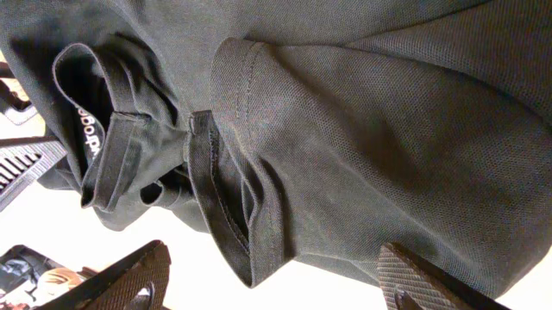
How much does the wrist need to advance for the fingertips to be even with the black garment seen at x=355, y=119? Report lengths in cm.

Something like 3.2 cm.

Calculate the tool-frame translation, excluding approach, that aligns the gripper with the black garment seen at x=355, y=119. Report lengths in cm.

The gripper should go 3.2 cm right and 3.8 cm up.

